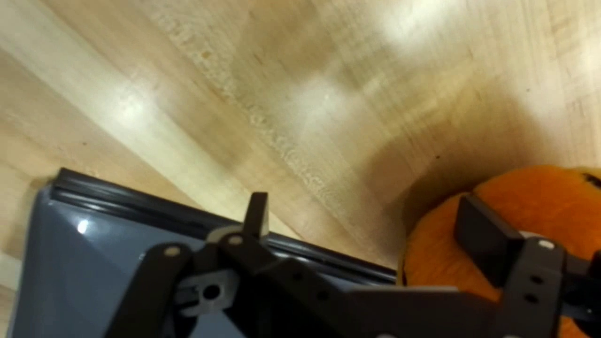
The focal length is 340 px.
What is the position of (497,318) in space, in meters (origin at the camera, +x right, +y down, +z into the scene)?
(0.043, 0.032, 0.075)

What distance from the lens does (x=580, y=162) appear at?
0.659 feet

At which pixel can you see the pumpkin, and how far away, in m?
(540,207), 0.149 m

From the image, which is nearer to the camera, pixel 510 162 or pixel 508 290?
pixel 508 290

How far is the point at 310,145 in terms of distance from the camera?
17.3 cm

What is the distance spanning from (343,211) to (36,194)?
0.156m

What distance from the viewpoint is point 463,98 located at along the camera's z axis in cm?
16.7

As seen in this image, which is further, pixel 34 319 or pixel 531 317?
pixel 34 319

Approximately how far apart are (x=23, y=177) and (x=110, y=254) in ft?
0.191

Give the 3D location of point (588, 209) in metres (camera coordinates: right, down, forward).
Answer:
(0.116, 0.016, 0.140)

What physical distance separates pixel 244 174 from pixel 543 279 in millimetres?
131

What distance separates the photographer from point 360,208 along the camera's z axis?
20.3 cm

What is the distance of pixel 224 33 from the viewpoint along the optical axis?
0.137 meters

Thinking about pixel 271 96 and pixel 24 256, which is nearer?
pixel 271 96

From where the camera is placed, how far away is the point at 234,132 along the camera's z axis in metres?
0.163

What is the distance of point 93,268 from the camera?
0.197m

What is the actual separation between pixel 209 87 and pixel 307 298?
4.04 inches

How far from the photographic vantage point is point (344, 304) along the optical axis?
0.079 meters
